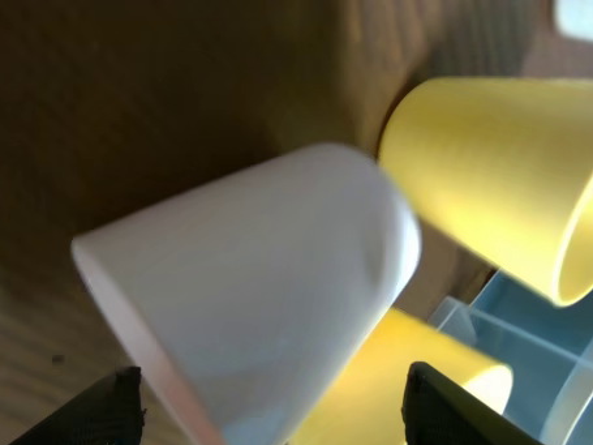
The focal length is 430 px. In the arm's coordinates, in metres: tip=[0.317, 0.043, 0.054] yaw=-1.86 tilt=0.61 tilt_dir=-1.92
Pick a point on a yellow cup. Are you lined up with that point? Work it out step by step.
Yellow cup: pixel (528, 162)
Spot straight below the gripper: (148, 258)
Error right in the picture ≈ 0.098 m
Error up in the picture ≈ 0.034 m
Picture right, in the arm's axes = (cos(yaw), sin(yaw)) = (cos(-1.86), sin(-1.86)) = (-0.285, -0.958)
Picture up, in the arm's axes = (-sin(yaw), cos(yaw)) = (0.958, -0.285)
Move = error right × picture right + error up × picture up = 0.098 × (-0.285, -0.958) + 0.034 × (0.958, -0.285) = (0.005, -0.104) m
Target = tip + move = (0.317, 0.043) + (0.005, -0.104) = (0.322, -0.061) m
Length of the move = √(0.005² + (-0.104)²) = 0.104 m
Lined up (within 0.02 m)? 0.104 ≥ 0.02, so no
